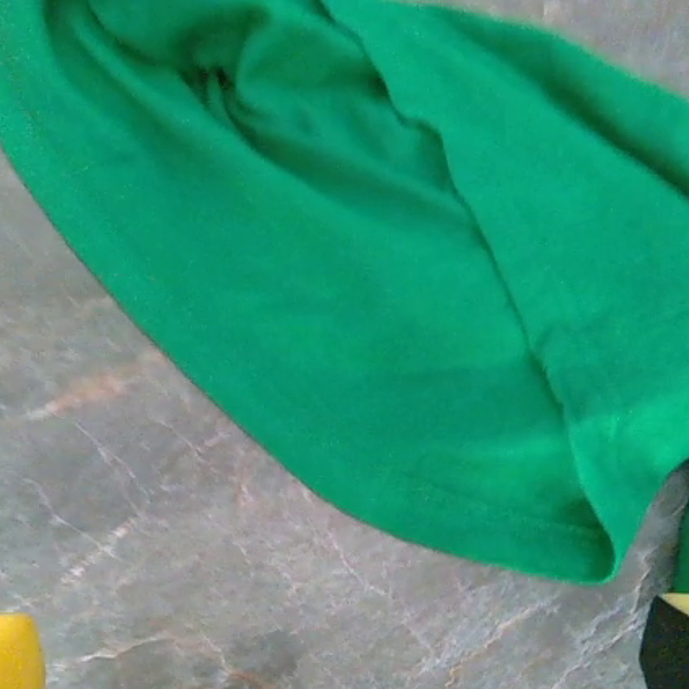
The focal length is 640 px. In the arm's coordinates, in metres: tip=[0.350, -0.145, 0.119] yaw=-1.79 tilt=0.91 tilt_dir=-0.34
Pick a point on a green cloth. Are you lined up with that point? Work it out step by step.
Green cloth: pixel (486, 277)
Going straight down, the gripper lands at: (287, 665)
Error right in the picture ≈ 0.060 m
Error up in the picture ≈ 0.118 m
Picture right, in the arm's axes = (cos(yaw), sin(yaw)) = (cos(-1.79), sin(-1.79)) = (-0.217, -0.976)
Picture up, in the arm's axes = (-sin(yaw), cos(yaw)) = (0.976, -0.217)
Move = error right · picture right + error up · picture up = 0.060 · (-0.217, -0.976) + 0.118 · (0.976, -0.217) = (0.102, -0.084) m
New position = tip + move = (0.350, -0.145) + (0.102, -0.084) = (0.452, -0.229) m
Length of the move = √(0.102² + (-0.084)²) = 0.132 m
Lined up (within 0.02 m)? 0.132 ≥ 0.02, so no
